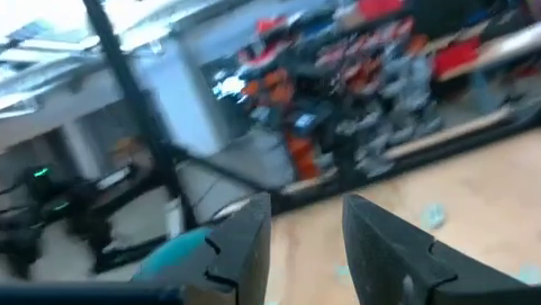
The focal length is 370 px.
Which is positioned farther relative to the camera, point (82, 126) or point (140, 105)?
point (82, 126)

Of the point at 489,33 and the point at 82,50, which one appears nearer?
the point at 489,33

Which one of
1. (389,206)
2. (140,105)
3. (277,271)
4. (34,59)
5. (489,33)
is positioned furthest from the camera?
(34,59)

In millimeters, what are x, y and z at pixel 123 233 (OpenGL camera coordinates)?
(-348, -191, -860)

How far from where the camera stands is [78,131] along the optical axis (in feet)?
14.533

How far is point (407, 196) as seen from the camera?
617 millimetres

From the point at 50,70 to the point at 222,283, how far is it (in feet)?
16.722

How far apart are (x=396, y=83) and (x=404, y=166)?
1671 millimetres

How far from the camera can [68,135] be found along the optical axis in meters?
4.413

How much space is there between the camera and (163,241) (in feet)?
2.743

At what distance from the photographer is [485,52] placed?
230.7 cm

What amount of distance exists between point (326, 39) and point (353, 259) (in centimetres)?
242.1

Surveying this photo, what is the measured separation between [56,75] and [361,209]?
198.52 inches

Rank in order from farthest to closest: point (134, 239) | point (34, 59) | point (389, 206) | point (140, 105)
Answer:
point (34, 59) > point (134, 239) > point (140, 105) > point (389, 206)

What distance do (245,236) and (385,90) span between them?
2.364 meters

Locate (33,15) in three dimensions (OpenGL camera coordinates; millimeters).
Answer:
(-2410, 1394, -3633)

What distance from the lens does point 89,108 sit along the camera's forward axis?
4415mm

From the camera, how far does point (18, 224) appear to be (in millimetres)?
581

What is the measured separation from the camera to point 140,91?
28.87 inches

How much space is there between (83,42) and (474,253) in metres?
4.815

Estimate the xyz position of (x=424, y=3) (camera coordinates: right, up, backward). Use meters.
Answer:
(1.461, 1.406, -3.409)

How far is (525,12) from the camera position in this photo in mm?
2631

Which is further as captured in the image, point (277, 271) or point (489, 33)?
point (489, 33)
